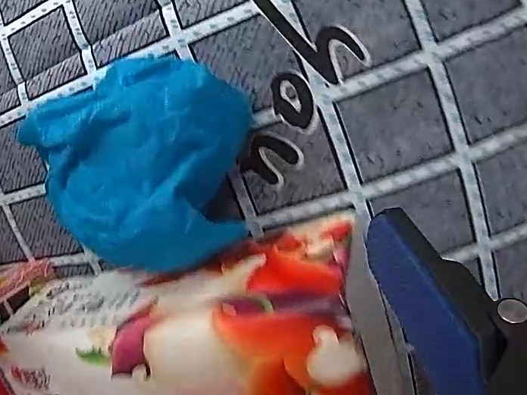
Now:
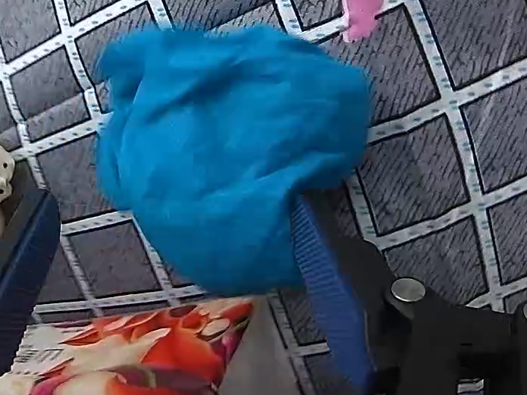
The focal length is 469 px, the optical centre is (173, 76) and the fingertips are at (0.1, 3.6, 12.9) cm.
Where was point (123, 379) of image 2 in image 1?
[231, 309]
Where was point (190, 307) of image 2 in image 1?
[279, 233]
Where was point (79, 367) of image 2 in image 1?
[168, 306]
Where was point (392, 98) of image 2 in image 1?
[480, 4]
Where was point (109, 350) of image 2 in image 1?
[200, 285]
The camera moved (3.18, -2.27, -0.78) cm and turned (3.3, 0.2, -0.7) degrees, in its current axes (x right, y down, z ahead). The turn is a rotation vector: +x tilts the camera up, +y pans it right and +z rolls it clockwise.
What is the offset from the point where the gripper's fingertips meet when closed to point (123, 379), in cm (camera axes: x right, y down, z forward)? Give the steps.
Match in image 1: (231, 309)
Lens distortion: too large to triangulate
Depth: about 12.8 cm
Right of the camera: about -1.6 cm
Down from the camera: about 9.8 cm
Offset = (right, down, depth) - fingertips = (-1.6, 9.8, 12.8) - (0.1, 3.6, 12.9) = (-1.7, 6.2, -0.1) cm
Between the fingers? no
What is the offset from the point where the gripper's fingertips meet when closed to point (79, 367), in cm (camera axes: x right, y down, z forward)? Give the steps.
Match in image 1: (168, 306)
Lens distortion: too large to triangulate
Depth: about 14.6 cm
Right of the camera: about -3.5 cm
Down from the camera: about 10.7 cm
Offset = (right, down, depth) - fingertips = (-3.5, 10.7, 14.6) - (0.1, 3.6, 12.9) = (-3.6, 7.1, 1.7) cm
Between the fingers? no
